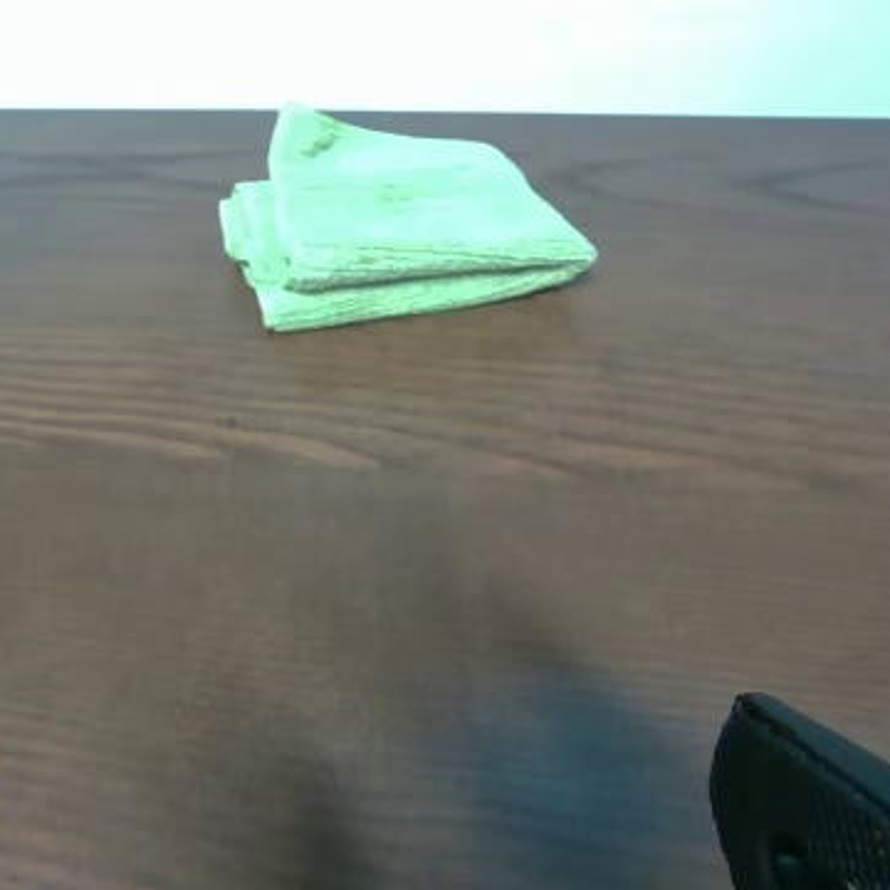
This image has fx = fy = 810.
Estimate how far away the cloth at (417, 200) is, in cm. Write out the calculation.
Real span ≈ 15.3 cm
Edge pixels: (224, 229), (528, 184)
Span in pixels = √((528 − 224)² + (229 − 184)²) = 307 px
Distance = focal length × real span ÷ span in pixels = 810 × 15.3 ÷ 307 = 40.4 cm
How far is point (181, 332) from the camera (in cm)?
38.0
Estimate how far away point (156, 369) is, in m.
0.36
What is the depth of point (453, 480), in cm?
30.5
